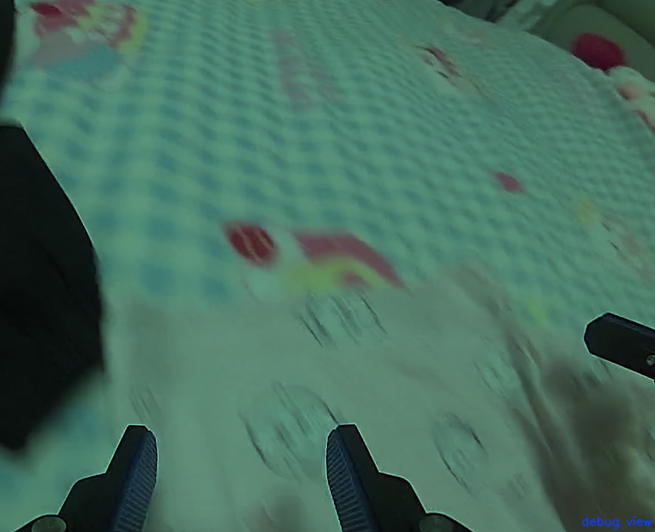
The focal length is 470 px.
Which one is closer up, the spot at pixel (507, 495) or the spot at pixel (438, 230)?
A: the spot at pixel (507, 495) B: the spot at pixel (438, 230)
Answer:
A
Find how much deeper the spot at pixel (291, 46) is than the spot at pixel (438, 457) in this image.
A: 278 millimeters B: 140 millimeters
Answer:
A
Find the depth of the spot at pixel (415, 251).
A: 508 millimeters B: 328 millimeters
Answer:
B
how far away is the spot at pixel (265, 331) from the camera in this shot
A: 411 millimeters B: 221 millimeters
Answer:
B
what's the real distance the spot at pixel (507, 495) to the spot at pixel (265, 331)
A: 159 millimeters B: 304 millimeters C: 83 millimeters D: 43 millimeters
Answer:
A
